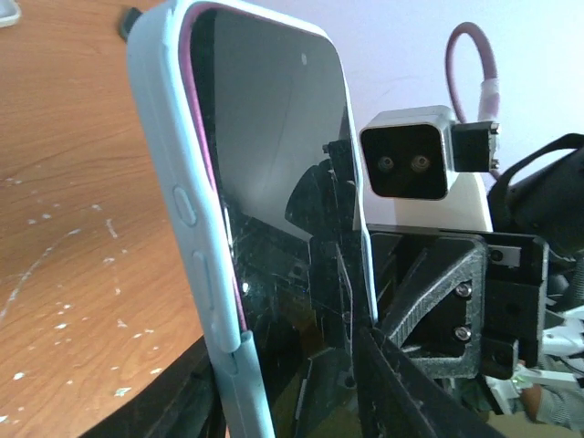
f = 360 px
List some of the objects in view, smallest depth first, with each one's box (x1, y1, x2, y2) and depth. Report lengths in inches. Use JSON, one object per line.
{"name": "black plastic object", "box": [451, 121, 499, 172], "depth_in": 6.4}
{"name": "black plastic object", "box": [371, 232, 488, 379], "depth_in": 6.6}
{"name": "black plastic object", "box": [360, 124, 448, 200], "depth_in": 7.0}
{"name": "black plastic object", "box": [119, 7, 142, 41], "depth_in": 18.8}

